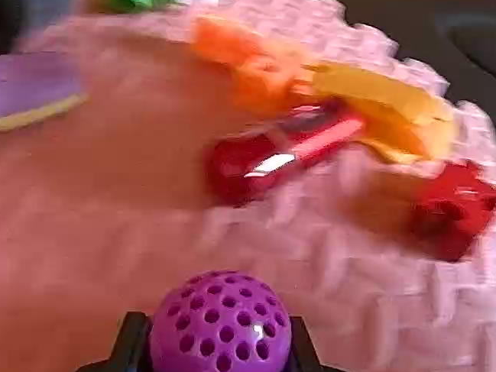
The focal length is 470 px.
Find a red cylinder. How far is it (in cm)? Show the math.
Pixel: (259, 159)
Edge pixels: (272, 122), (295, 176)
Size in pixels = √((295 - 272)² + (176 - 122)²) = 59 px
Actual size ≈ 2.1 cm
Distance = focal length × actual size / size in pixels = 470 × 2.1 / 59 = 16.7 cm
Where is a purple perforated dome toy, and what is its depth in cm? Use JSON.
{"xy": [221, 331], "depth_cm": 9.4}
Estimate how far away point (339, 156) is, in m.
0.197
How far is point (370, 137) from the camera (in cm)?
19.8
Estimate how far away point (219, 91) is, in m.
0.219
